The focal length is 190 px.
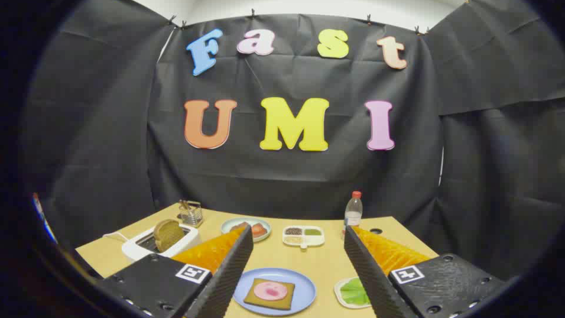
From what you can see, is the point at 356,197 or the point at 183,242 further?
the point at 356,197

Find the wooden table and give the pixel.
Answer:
(325,317)

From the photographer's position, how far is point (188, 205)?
0.701m

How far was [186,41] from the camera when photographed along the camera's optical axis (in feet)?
3.093

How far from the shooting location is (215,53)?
3.106 ft

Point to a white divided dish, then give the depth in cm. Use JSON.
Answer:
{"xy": [303, 235], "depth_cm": 68.0}

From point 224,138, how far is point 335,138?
59.9 centimetres

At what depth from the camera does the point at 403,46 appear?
2.699 ft

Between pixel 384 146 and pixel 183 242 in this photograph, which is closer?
pixel 183 242

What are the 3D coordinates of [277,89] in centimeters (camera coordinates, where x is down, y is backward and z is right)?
(-42.5, -96.3, -3.5)

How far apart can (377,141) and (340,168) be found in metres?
0.266

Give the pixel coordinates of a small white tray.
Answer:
(338, 288)

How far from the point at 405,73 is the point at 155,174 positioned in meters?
1.674

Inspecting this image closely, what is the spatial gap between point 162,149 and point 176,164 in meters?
0.134

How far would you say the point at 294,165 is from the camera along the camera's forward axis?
3.268 ft

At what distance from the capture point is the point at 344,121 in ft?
3.145

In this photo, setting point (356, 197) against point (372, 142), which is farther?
point (372, 142)

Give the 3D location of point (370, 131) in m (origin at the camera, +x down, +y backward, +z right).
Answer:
(-0.166, -0.938, 0.470)

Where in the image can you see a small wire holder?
[191, 214]

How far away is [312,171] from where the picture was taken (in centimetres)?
98.8

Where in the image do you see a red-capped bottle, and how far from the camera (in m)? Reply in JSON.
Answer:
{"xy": [353, 212], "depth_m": 0.635}

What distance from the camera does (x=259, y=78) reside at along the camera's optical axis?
3.159 ft

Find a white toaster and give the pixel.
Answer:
(137, 250)
